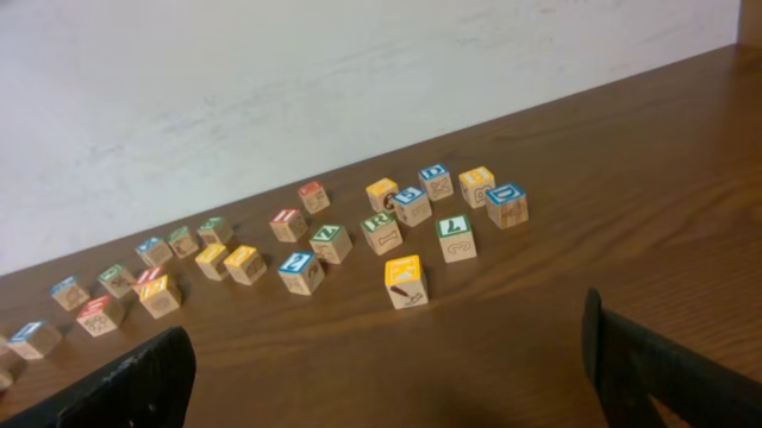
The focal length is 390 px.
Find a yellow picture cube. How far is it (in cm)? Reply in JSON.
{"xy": [405, 279], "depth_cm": 31.9}
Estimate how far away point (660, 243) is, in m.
0.309
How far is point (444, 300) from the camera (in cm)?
32.8
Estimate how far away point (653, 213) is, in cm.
33.9
